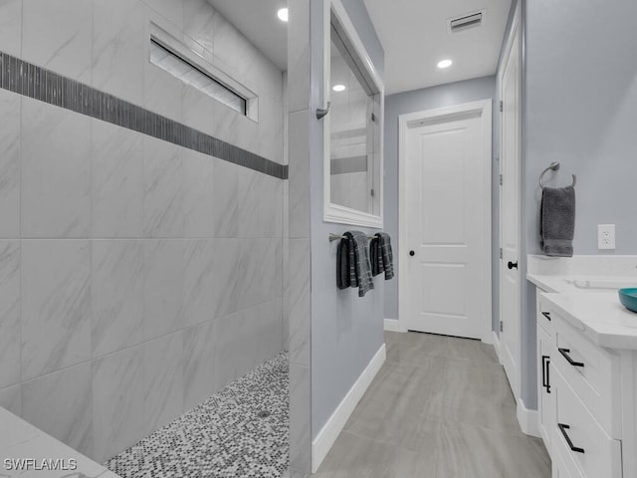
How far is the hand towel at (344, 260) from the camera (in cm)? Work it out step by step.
Endpoints: (343, 237), (343, 289)
Actual span ~ 28.0 cm
Apparent span = 289 - 237 = 52 px
Focal length ~ 330 px
Depth = focal length * actual span / apparent span = 330 * 28.0 / 52 = 177.7 cm
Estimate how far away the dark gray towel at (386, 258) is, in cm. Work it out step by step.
Endpoints: (383, 232), (389, 279)
Actual span ~ 35.3 cm
Apparent span = sqrt((389 - 383)**2 + (279 - 232)**2) = 47 px
Depth = focal length * actual span / apparent span = 330 * 35.3 / 47 = 247.9 cm
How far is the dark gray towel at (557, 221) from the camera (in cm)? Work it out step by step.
Endpoints: (557, 187), (557, 256)
Actual span ~ 34.3 cm
Apparent span = 256 - 187 = 69 px
Depth = focal length * actual span / apparent span = 330 * 34.3 / 69 = 164.0 cm
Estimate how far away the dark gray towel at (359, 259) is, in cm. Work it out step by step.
Endpoints: (351, 230), (364, 296)
Actual span ~ 35.9 cm
Apparent span = sqrt((364 - 351)**2 + (296 - 230)**2) = 67 px
Depth = focal length * actual span / apparent span = 330 * 35.9 / 67 = 176.8 cm
